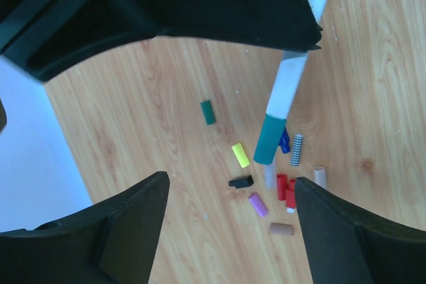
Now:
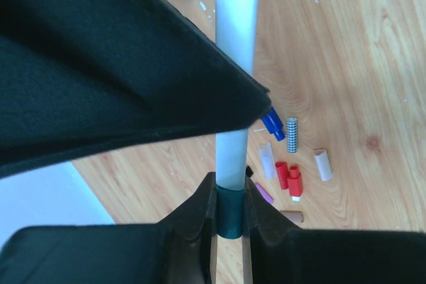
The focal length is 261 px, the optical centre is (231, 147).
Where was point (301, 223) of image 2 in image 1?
[291, 236]
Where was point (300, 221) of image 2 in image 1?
[291, 234]
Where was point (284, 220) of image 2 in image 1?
on the gripper
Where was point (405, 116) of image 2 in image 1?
[397, 145]
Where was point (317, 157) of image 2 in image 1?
[316, 172]
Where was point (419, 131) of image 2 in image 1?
[407, 159]
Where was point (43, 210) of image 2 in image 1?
[32, 195]
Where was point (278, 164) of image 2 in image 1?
[279, 176]
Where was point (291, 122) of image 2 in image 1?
[298, 138]
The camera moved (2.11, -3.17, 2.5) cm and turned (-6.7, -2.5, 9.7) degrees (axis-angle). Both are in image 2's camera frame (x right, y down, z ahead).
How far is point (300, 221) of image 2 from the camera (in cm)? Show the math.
In image 1: (291, 234)
Lens distortion: small
Without the rotation = (291, 234) rotated by (6.7, 2.5, -9.7) degrees = (312, 190)
Parallax in y = 190 − 221 = -31 px
Pixels from centre = 190 − 147 = 43 px
Depth = (focal length × move down − pixels from centre × move ahead) / parallax = (261 × (-3.17) − 43 × 2.5) / (-31) = (-827.37 − 107.5) / (-31) = -934.87 / (-31) = 30.2 cm
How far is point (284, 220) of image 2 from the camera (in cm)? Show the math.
In image 1: it moves with the camera, so can't triangulate
Depth by eye ≈ 8.3 cm
